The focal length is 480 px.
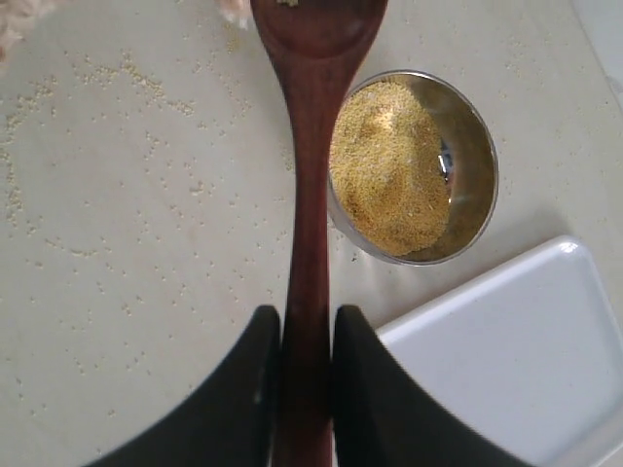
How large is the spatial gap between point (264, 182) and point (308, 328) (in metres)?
0.27

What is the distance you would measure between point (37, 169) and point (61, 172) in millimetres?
14

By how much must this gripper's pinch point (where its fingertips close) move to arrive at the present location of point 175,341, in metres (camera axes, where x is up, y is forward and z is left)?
(-0.055, 0.207, 0.090)

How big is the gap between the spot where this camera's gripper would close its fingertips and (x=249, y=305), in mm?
234

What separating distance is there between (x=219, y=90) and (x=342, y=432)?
0.998 ft

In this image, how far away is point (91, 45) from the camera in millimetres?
330

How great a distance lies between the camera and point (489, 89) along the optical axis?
450 millimetres

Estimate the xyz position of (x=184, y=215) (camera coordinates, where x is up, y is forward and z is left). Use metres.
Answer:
(-0.002, 0.339, 0.088)

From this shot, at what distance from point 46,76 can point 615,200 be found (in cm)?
51.7

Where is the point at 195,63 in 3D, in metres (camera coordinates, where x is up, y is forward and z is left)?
(0.110, 0.354, 0.084)

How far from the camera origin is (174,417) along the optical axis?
7.1 centimetres

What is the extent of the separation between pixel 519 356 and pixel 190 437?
0.42m

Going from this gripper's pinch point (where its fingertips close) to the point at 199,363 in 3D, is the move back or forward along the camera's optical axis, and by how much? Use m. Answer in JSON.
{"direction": "forward", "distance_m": 0.211}

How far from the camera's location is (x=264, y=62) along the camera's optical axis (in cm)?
37.3

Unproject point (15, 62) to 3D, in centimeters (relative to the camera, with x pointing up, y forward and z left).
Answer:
(9.7, 31.3, 19.0)

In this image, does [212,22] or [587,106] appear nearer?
[212,22]

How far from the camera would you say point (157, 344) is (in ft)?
1.06

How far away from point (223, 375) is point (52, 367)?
270 millimetres

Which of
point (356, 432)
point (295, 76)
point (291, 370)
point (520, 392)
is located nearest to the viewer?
point (356, 432)

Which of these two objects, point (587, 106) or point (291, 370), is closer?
point (291, 370)

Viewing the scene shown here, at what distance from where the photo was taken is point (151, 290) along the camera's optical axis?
0.33 meters

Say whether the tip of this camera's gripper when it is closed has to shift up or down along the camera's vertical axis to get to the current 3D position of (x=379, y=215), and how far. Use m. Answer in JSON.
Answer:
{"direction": "up", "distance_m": 0.030}

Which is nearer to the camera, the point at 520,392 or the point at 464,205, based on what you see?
the point at 464,205

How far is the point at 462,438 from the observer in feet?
0.22

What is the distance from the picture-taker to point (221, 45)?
0.36m

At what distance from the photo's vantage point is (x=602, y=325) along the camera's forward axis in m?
0.46

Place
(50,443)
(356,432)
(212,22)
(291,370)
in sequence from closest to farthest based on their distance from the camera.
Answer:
1. (356,432)
2. (291,370)
3. (50,443)
4. (212,22)
